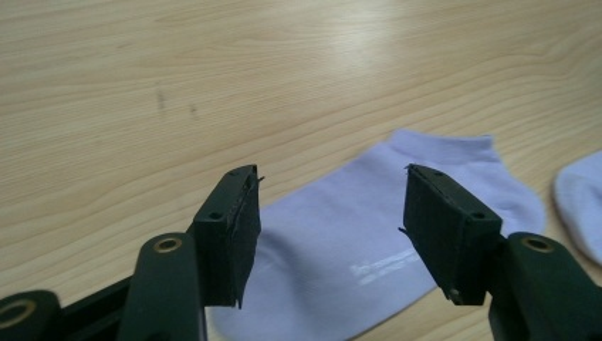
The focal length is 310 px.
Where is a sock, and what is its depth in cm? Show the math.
Pixel: (340, 273)
Edge pixels: (327, 175), (402, 307)
Size in the image = √((402 − 327)² + (307 − 175)²) = 152 px
Real size ≈ 8.0 cm
Depth = focal length × real size / size in the image = 310 × 8.0 / 152 = 16.3 cm
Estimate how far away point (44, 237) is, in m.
0.166
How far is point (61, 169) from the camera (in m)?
0.188
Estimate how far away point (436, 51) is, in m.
0.255
